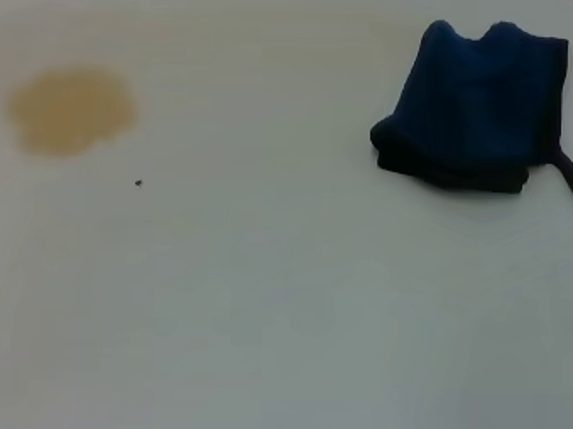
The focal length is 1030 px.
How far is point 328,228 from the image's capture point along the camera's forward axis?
1.899 feet

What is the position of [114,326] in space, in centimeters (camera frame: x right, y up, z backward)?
(-9.1, -6.0, -55.0)

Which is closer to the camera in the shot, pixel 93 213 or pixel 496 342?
pixel 496 342

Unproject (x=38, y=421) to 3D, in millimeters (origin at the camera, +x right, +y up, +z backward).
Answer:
(-124, -104, -520)

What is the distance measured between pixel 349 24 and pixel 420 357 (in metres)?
0.25

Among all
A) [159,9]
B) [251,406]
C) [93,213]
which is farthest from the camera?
[159,9]

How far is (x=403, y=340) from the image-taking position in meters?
0.53

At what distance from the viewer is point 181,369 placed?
0.53 m

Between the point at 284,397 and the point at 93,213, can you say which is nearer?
the point at 284,397

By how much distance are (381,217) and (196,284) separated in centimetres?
11.0

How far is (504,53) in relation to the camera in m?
0.63

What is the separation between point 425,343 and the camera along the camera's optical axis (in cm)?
53.1

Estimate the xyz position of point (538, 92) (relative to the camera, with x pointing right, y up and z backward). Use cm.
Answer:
(15.1, 7.4, -61.9)

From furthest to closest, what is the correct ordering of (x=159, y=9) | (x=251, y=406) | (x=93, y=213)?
(x=159, y=9)
(x=93, y=213)
(x=251, y=406)

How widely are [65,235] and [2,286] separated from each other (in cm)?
4.4

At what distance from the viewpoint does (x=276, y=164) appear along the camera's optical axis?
609 mm

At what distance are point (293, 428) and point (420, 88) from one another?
8.96 inches

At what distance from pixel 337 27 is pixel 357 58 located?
29mm

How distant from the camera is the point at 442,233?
571mm

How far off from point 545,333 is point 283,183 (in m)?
0.17

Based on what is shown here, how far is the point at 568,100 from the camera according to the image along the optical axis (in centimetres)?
62.4

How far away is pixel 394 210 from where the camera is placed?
58.4 centimetres

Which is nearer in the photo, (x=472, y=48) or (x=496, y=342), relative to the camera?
(x=496, y=342)
